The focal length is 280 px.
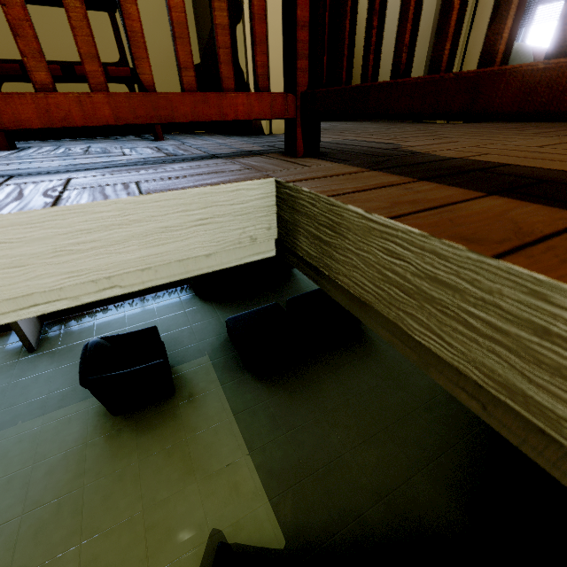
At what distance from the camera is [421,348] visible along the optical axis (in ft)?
1.34

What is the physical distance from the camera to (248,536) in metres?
2.45

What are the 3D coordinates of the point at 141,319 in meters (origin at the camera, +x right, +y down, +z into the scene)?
(-2.56, 0.65, 5.10)

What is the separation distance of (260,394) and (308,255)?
3.43m

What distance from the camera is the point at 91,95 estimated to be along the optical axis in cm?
64

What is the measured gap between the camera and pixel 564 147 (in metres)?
0.97

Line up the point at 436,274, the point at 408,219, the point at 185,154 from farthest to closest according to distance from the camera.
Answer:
the point at 185,154 → the point at 408,219 → the point at 436,274

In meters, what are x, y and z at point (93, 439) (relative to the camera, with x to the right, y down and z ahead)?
(-2.16, 1.78, 3.22)

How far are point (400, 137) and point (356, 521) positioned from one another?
3.06 metres

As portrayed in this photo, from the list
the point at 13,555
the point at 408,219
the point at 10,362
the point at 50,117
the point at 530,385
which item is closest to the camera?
the point at 530,385

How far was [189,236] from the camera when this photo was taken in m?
0.63

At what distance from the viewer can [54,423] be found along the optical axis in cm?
340

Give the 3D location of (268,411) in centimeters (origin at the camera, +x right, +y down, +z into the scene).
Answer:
(-18, 157, 347)

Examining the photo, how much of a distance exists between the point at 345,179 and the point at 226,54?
48 centimetres

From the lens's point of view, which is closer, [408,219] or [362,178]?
[408,219]

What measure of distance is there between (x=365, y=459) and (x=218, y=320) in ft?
10.2

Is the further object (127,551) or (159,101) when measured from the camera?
(127,551)

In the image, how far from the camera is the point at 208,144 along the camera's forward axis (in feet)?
4.51

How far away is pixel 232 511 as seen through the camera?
261 centimetres

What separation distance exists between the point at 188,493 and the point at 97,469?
1.04 m

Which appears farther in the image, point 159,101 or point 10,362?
point 10,362

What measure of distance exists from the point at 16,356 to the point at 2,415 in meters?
1.20

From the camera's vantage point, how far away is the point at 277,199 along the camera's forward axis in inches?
26.6
